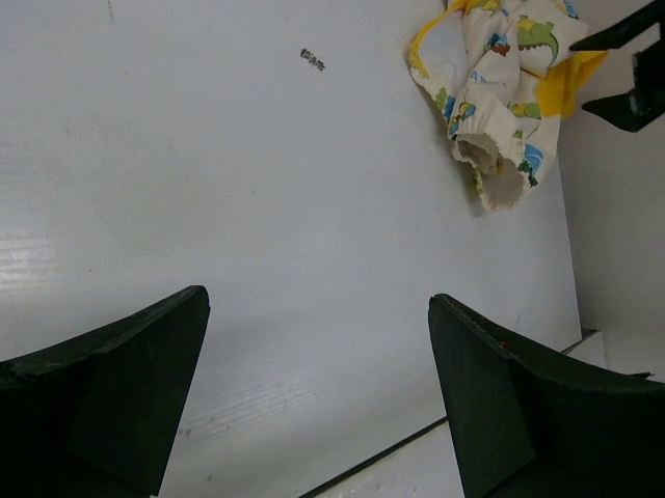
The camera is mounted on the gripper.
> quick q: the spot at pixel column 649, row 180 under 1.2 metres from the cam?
yes
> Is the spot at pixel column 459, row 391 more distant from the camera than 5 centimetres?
yes
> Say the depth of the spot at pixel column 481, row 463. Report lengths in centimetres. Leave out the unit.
9.6
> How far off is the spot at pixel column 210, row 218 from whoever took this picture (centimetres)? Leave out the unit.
30.6
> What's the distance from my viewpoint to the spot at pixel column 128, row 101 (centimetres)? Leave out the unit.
27.6
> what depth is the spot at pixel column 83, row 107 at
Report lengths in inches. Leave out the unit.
10.2
